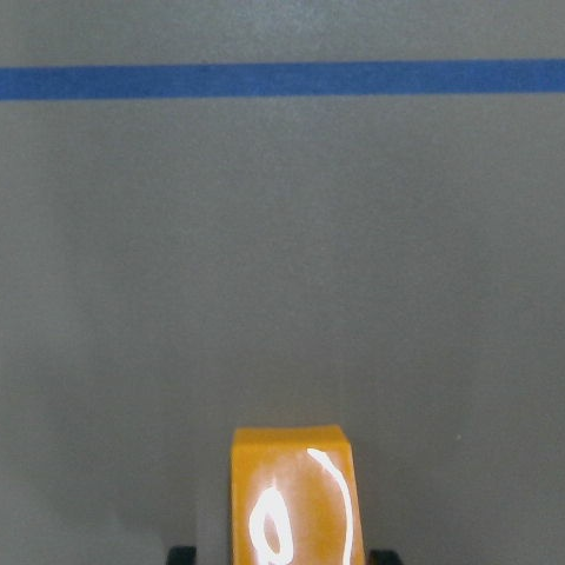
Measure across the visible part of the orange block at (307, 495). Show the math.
True span ≈ 3.1 cm
Endpoints: (232, 497), (356, 495)
Apparent span = √((356 − 232)² + (497 − 495)²) = 124 px
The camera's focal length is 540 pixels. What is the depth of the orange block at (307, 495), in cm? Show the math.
Depth = focal length × true span ÷ apparent span = 540 × 3.1 ÷ 124 = 13.5 cm
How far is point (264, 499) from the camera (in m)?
0.14
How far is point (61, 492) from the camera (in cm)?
16.3
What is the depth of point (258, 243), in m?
0.16
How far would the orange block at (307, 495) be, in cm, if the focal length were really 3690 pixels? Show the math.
Depth = focal length × true span ÷ apparent span = 3690 × 3.1 ÷ 124 = 92.2 cm
